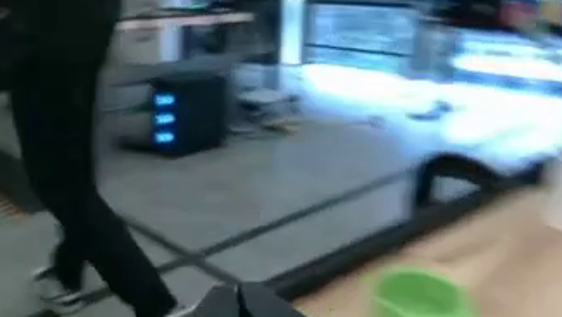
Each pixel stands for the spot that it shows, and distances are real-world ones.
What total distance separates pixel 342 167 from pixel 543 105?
1430 mm

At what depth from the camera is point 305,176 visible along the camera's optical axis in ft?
11.63

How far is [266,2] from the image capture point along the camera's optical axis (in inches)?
178.21

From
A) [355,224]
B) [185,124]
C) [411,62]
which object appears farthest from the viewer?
[411,62]

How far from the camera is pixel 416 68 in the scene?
443.5cm

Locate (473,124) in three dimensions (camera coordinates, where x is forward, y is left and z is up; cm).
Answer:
(440.5, -136.8, 23.0)

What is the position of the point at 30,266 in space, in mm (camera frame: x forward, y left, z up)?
(2330, 1122, -479)

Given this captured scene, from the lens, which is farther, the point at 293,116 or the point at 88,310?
the point at 293,116

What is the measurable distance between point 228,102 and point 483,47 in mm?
1763

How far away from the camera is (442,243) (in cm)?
59.1

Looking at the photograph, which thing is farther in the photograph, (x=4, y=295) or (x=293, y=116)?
(x=293, y=116)

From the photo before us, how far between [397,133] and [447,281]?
3.95 metres

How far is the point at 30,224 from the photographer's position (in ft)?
8.99

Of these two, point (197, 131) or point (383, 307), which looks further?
point (197, 131)

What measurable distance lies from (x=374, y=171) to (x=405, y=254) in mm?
3065

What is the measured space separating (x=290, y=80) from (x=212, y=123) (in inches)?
45.08

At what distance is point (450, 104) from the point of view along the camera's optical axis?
4380 millimetres

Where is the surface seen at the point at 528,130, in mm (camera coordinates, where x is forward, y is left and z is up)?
(4006, -1585, 171)

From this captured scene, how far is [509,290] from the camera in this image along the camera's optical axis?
50.3 cm

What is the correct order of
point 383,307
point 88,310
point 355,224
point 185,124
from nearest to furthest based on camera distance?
1. point 383,307
2. point 88,310
3. point 355,224
4. point 185,124

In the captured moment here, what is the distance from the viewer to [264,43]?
456.0 cm

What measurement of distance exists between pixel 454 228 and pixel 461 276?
10.9 cm

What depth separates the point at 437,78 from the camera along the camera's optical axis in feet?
14.32
